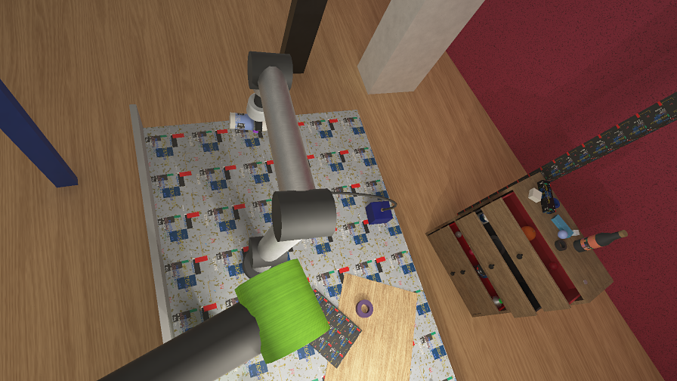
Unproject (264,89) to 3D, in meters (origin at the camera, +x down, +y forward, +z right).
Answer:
(-0.234, 0.832, -0.173)

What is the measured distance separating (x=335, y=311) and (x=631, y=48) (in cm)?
243.4

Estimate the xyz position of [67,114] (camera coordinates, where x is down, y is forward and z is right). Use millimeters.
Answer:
(-442, 2087, -1578)

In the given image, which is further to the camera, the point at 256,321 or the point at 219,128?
the point at 219,128

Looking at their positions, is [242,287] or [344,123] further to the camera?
[344,123]

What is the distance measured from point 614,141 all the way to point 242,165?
1658 millimetres

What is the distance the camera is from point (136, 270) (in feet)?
6.190

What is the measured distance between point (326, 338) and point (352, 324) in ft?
0.340

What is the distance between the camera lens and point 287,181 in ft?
2.191

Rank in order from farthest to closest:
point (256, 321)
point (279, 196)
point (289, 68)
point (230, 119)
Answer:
1. point (230, 119)
2. point (289, 68)
3. point (279, 196)
4. point (256, 321)

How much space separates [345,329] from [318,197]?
0.743m

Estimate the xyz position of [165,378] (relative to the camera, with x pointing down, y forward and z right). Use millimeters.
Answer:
(238, 454, -220)

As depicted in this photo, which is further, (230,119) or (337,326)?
(337,326)

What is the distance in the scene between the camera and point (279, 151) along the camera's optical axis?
2.339 ft

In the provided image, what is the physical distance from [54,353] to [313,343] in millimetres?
1344

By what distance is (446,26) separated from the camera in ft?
7.774

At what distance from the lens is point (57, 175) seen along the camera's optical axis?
1.811m

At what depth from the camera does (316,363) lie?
115.9 cm

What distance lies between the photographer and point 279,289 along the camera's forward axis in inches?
18.71

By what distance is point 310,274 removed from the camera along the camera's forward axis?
126.6cm

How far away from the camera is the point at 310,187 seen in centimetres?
66.9

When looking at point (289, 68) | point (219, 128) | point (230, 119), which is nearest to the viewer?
point (289, 68)

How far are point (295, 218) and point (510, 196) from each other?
1.705 meters
